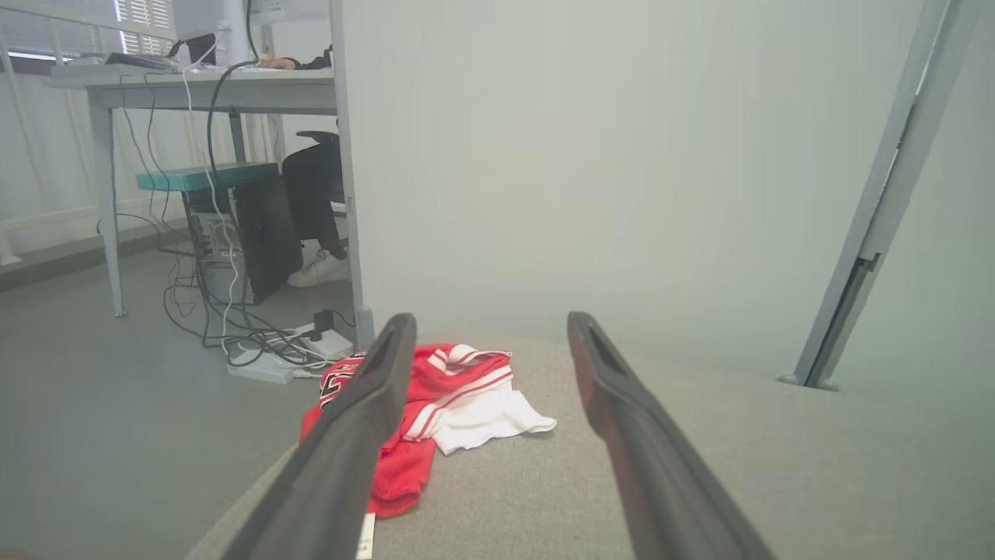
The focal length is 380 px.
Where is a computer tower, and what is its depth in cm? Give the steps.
Location: (257, 222)
Endpoints: (234, 186), (258, 302)
Span in the image = √((258 − 234)² + (302 − 186)²) = 118 px
Real span ≈ 45.6 cm
Distance from the camera = focal length × real span / span in the image = 380 × 45.6 / 118 = 146.8 cm
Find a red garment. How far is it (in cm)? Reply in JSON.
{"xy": [457, 370], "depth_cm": 40.8}
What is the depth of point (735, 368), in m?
0.77
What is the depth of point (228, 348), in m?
1.18
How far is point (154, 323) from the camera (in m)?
1.35
